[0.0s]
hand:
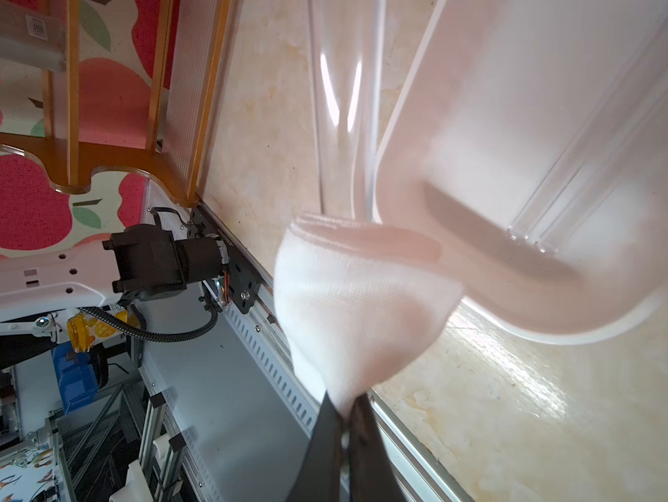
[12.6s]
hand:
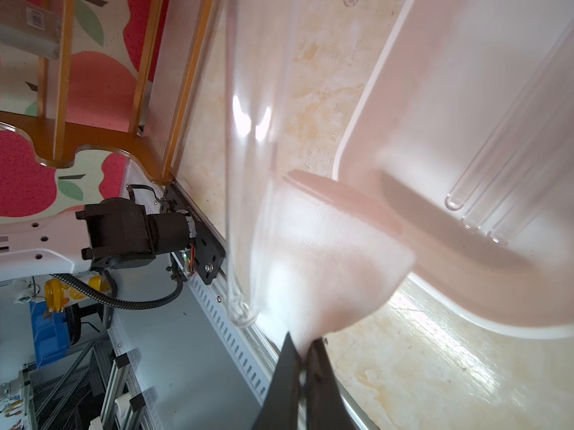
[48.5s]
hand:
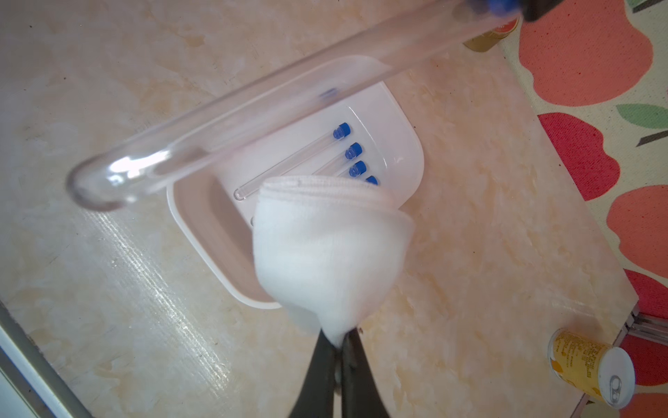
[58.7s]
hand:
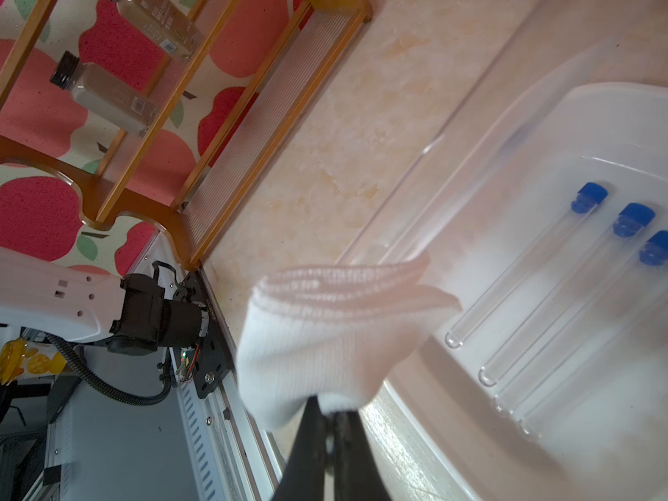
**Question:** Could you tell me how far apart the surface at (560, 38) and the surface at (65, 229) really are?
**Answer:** 32.1 in

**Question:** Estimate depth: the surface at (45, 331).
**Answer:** 10.4 in

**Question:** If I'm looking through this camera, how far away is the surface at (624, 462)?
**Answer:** 7.2 in

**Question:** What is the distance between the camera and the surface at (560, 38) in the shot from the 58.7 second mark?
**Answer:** 10.7 in

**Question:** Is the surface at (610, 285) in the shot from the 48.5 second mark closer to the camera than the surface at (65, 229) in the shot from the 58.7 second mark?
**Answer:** yep

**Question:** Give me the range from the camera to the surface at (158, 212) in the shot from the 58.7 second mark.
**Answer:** 21.4 in

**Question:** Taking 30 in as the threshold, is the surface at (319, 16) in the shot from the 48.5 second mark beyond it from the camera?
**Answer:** nope

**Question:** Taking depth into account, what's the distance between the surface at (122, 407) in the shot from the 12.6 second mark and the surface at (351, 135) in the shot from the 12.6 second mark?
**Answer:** 33.7 in

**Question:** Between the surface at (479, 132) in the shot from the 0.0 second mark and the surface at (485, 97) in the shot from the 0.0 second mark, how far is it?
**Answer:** 0.9 in

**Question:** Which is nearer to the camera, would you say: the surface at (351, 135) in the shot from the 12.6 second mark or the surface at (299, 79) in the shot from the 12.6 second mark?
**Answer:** the surface at (351, 135) in the shot from the 12.6 second mark

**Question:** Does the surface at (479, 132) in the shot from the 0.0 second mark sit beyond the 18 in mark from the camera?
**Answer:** nope

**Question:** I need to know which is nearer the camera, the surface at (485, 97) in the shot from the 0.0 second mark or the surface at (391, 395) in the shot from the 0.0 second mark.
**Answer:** the surface at (485, 97) in the shot from the 0.0 second mark

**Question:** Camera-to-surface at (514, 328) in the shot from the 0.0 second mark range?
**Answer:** 6.2 in

